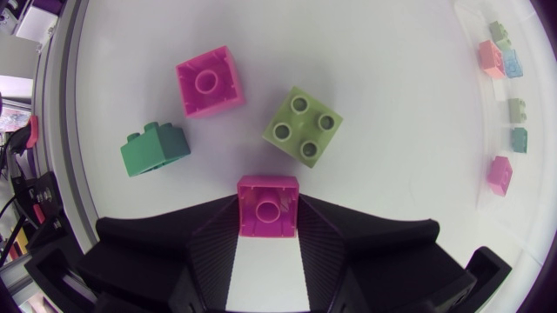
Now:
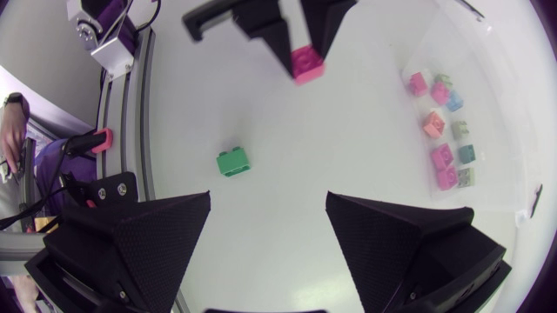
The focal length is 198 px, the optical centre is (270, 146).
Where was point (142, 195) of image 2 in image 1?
[68, 199]
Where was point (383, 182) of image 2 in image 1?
[425, 180]
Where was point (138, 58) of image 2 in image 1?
[62, 15]
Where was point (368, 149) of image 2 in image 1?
[411, 120]
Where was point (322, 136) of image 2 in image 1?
[328, 91]
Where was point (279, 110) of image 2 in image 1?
[243, 40]
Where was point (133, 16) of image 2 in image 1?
out of view
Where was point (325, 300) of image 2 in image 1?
out of view
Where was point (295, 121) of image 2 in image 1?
[273, 59]
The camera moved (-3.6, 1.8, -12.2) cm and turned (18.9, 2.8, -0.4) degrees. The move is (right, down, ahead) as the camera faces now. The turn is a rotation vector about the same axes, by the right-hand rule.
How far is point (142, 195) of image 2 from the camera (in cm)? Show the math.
Same point in image 1: (68, 199)
Lens distortion: too large to triangulate
Depth ≈ 19.3 cm
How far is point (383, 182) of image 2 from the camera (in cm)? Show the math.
Same point in image 1: (425, 180)
Lens distortion: too large to triangulate
Depth ≈ 23.1 cm
